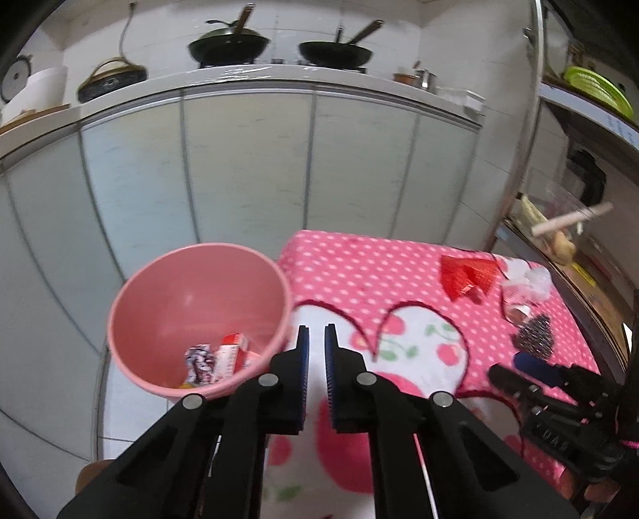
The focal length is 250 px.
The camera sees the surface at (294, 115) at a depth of 63.0 cm.
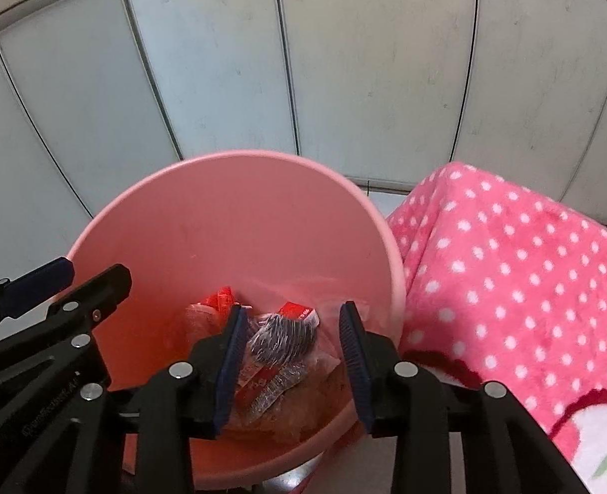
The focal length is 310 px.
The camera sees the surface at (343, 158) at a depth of 76.8 cm.
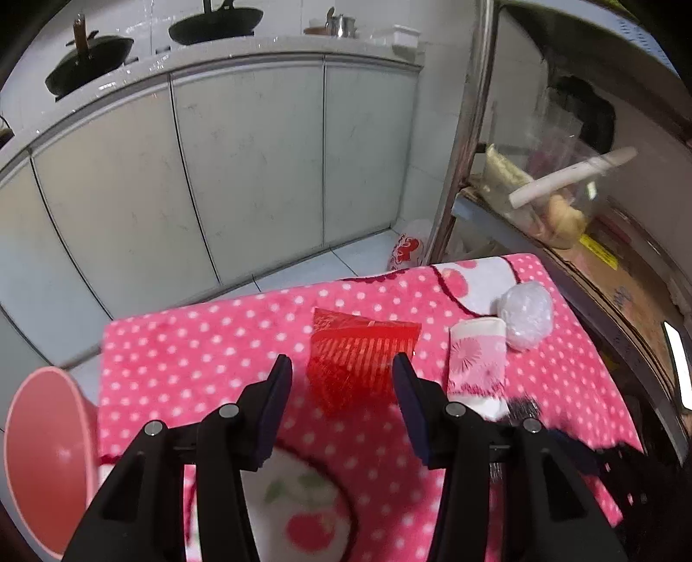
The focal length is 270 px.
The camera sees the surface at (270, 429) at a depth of 8.0 cm.
